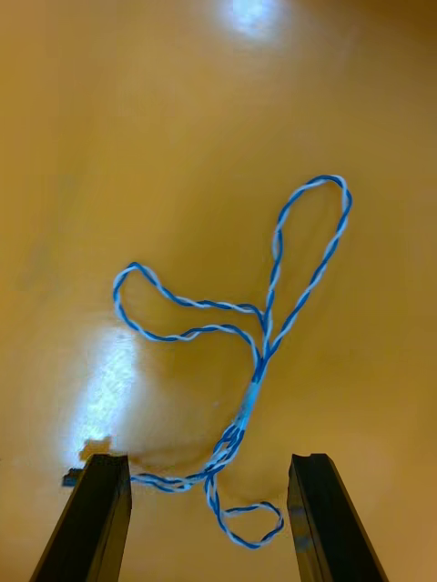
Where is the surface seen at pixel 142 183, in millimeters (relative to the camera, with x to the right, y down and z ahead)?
(-23, -37, 122)

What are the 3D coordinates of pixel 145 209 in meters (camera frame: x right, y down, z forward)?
(-0.023, -0.028, 0.124)

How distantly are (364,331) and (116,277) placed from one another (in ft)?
0.300

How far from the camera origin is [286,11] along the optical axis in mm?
110

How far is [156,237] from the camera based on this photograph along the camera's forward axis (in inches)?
4.95

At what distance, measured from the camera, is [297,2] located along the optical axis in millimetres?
110

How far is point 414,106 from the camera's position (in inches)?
4.49

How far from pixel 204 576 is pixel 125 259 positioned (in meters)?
0.143

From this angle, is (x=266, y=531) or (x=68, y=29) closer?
(x=68, y=29)

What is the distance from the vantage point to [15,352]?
0.449ft

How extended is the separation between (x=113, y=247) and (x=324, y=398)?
0.096m

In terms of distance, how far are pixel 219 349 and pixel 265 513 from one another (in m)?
0.075

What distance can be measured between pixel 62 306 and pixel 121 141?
2.46 inches

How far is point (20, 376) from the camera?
0.139 metres

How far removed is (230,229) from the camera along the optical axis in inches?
4.88

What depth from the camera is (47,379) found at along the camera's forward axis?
0.139 m

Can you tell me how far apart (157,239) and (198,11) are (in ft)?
0.238

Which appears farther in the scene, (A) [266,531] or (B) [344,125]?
(A) [266,531]

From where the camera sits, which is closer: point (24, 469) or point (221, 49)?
point (221, 49)

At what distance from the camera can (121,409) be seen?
0.459 ft

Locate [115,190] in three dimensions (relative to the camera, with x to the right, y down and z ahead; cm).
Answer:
(-3.3, -3.4, 12.3)
